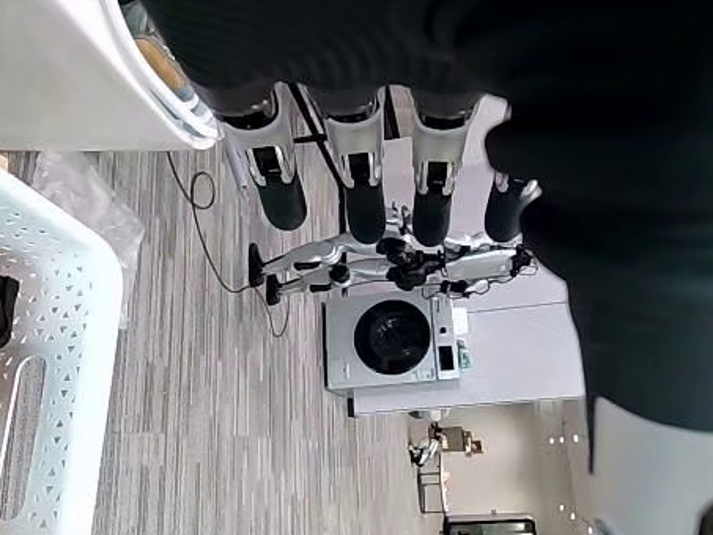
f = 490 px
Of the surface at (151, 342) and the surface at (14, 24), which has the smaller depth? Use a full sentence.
Comparing the surface at (151, 342) with the surface at (14, 24), the nearer to the camera is the surface at (14, 24).
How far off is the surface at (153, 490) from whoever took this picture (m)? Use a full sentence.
The z-distance from the camera to the surface at (153, 490) is 1.41 m.
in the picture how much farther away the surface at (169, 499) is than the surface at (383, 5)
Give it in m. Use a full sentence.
The additional distance from the camera to the surface at (169, 499), beyond the surface at (383, 5), is 1.38 m.
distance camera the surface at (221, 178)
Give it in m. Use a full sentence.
Relative to the camera, the surface at (221, 178) sits at a depth of 2.09 m.
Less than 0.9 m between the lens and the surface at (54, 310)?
Yes
